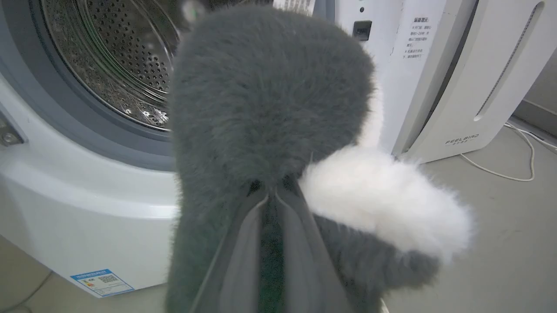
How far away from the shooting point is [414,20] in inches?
9.34

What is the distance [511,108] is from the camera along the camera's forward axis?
0.668m

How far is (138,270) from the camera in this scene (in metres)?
0.394

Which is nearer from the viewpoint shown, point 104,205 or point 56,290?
point 104,205

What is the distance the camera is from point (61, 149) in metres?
0.244

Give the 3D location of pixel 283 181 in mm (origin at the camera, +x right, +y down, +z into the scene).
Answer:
(3, 13, 96)

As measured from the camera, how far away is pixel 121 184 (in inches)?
11.60

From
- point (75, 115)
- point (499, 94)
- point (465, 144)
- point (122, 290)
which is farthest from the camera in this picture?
point (465, 144)

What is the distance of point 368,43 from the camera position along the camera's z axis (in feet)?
0.857

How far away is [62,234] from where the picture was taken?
0.966 feet

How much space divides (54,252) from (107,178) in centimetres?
17.0

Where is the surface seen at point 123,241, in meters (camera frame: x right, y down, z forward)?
(-0.245, 0.146, 0.335)

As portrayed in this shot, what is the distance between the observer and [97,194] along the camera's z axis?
289 mm

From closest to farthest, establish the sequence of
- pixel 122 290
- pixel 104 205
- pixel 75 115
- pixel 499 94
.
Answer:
pixel 75 115, pixel 104 205, pixel 122 290, pixel 499 94

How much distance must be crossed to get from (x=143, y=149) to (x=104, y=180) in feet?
0.231

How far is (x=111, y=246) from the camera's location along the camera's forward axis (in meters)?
0.336

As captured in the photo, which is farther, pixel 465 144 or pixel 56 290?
pixel 465 144

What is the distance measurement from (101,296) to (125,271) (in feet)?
0.407

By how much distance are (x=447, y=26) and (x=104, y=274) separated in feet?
2.980

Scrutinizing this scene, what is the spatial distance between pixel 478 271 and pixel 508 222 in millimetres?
221

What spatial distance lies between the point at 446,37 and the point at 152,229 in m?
0.755

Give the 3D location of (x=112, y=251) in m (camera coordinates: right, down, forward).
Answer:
(-0.270, 0.166, 0.343)

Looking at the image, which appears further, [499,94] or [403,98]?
[499,94]
